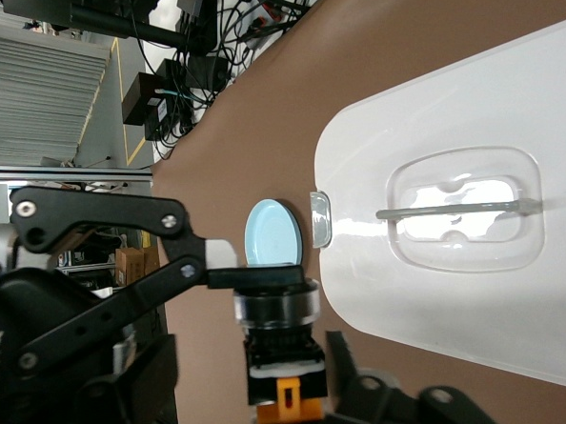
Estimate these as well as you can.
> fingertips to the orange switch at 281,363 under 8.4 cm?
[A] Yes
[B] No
A
